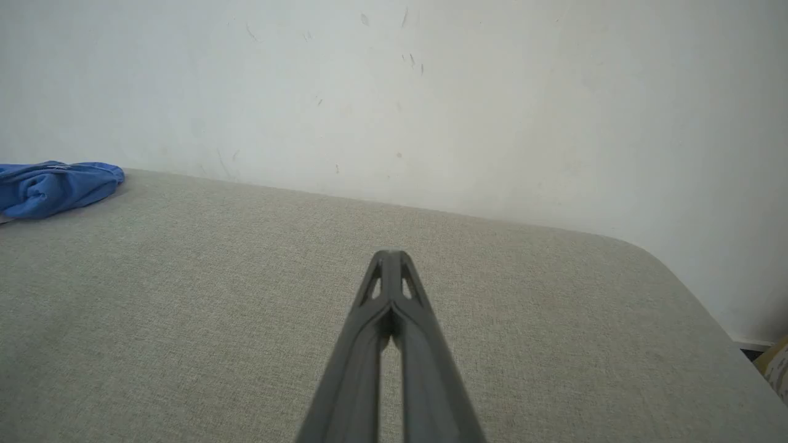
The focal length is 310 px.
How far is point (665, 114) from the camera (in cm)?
46.3
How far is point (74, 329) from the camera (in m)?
0.254
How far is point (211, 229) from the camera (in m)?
0.389
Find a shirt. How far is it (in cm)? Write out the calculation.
Pixel: (59, 184)
Opposite edges: (60, 162), (63, 212)
Apparent span = √((63 - 60)² + (212 - 162)²) = 50 px
True span ≈ 6.8 cm
Depth = focal length × true span / apparent span = 310 × 6.8 / 50 = 42.2 cm
